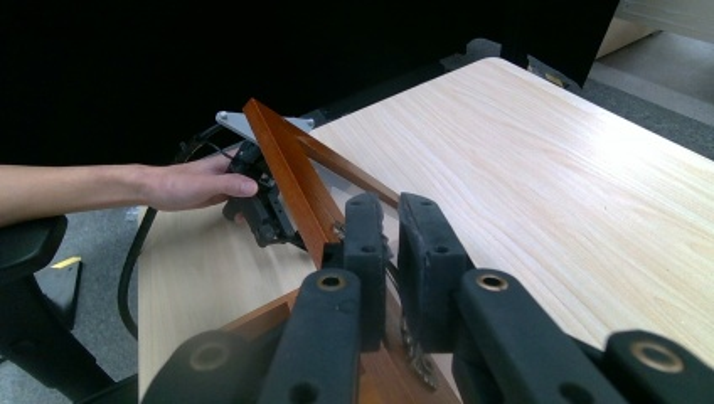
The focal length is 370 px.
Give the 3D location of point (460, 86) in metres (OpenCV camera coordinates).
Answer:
(0.162, -0.179, 0.567)

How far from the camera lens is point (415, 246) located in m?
0.087

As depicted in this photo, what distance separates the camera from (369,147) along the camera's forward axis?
1.659 feet

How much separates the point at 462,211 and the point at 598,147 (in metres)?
0.186

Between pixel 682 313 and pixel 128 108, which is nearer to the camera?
pixel 682 313

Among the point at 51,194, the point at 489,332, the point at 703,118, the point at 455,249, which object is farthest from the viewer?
the point at 703,118

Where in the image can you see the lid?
[290, 180]

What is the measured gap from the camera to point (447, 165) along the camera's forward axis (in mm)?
452

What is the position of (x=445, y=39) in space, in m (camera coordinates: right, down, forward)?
(0.283, -0.516, 1.160)

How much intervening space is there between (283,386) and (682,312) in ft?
1.195

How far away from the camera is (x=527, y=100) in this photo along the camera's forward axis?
1.685 feet

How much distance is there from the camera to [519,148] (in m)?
0.449

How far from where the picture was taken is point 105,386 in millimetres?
522

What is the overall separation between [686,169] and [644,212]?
84mm

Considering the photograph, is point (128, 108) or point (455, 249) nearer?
point (455, 249)

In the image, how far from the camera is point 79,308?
4.209 feet

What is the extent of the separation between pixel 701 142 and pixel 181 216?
1.711 m

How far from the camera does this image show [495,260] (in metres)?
0.349
